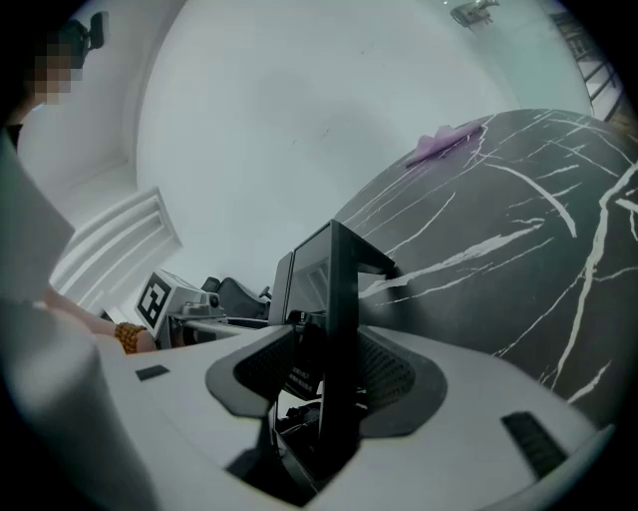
the spot at (341, 153) range from camera	575 mm
distance between the spot at (378, 313) and the spot at (372, 120)	691 mm
depth to the spot at (430, 181)	234 mm
the spot at (378, 313) range from camera	143 mm
the spot at (430, 181) distance from the spot at (182, 221)	1703 mm
